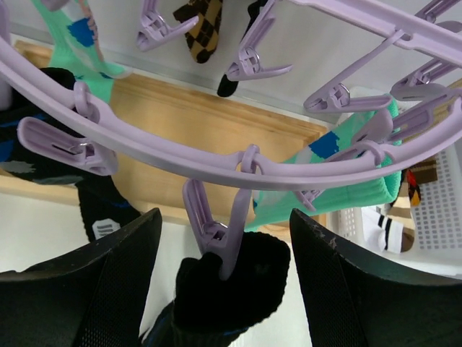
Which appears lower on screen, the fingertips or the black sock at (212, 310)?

the black sock at (212, 310)

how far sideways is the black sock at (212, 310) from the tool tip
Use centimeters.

0.5 left

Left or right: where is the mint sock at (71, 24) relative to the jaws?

left

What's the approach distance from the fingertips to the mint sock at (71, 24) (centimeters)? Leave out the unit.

19.0

